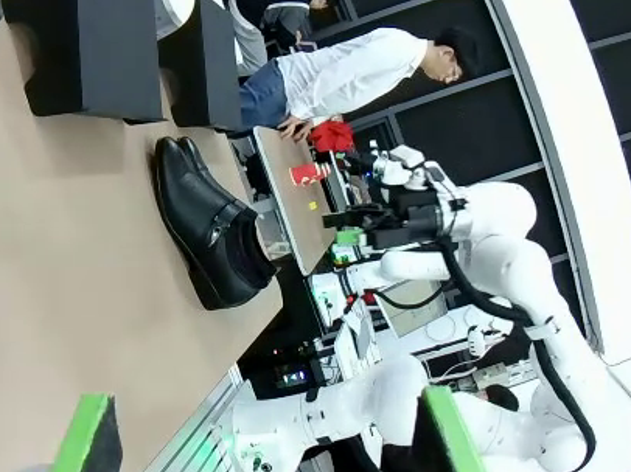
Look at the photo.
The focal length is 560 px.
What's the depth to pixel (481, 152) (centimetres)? 450.4 centimetres.
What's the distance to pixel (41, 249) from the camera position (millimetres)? 482 millimetres.
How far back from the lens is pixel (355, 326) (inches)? 104.1 inches.
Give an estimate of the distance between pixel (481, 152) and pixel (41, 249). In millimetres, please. 4393 millimetres.
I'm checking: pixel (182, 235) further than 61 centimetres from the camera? Yes.
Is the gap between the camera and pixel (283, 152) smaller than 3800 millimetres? Yes.
